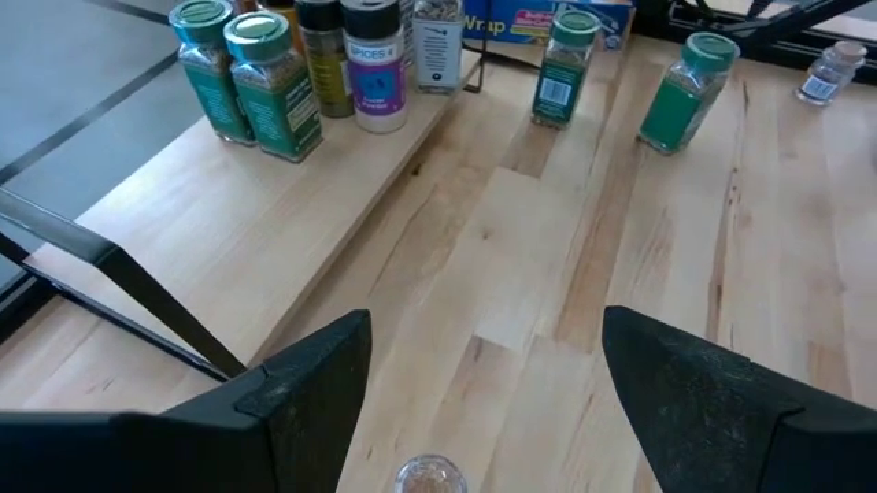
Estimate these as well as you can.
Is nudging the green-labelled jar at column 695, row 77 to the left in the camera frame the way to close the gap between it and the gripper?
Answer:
yes
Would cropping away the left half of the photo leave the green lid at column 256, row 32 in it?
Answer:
no
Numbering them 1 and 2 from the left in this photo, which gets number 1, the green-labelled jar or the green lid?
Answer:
the green lid
